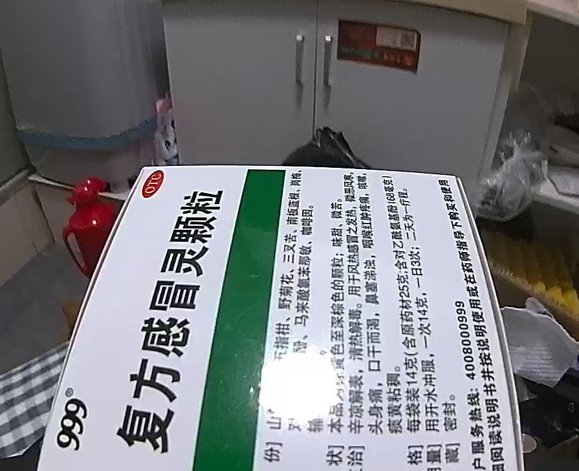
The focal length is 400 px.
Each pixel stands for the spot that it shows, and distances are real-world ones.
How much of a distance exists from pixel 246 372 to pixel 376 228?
0.04 m

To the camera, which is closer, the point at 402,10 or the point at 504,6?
the point at 504,6

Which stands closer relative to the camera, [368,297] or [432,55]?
[368,297]

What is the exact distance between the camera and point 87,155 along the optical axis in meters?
0.92

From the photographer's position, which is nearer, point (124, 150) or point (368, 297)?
point (368, 297)

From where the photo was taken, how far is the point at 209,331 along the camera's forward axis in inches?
2.68

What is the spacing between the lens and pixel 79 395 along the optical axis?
6.0 centimetres

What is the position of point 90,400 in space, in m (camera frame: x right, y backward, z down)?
(-0.035, -0.059, 0.028)

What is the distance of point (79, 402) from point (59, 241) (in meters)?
1.40

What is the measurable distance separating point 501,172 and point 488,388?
71.5 centimetres

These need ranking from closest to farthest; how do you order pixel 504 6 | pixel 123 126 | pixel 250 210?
pixel 250 210, pixel 504 6, pixel 123 126

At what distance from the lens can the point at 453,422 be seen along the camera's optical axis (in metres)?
0.06

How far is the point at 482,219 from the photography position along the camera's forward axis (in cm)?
104.3

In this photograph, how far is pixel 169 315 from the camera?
70 mm

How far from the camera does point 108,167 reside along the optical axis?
926 mm

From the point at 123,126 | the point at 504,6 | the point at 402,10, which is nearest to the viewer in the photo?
the point at 504,6

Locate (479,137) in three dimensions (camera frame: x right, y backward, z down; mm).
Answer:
(343, -654, -181)

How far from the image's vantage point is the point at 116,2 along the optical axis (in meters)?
0.72

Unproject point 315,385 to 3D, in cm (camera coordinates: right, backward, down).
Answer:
(0.4, -6.2, 2.4)

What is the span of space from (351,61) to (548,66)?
1.884 ft

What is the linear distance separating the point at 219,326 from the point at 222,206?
29mm

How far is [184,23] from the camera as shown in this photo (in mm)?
743

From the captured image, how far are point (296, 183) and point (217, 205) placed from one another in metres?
0.02
